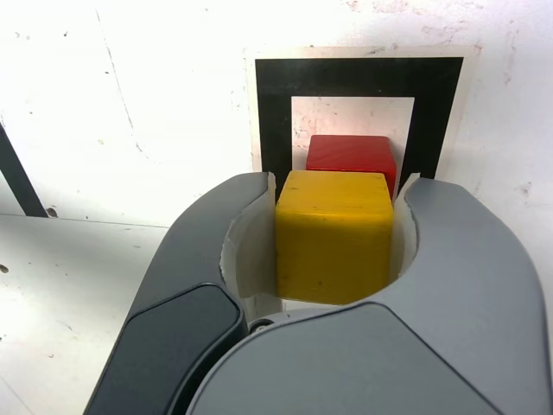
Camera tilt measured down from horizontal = 56°
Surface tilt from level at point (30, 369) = 0°
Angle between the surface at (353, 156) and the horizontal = 89°
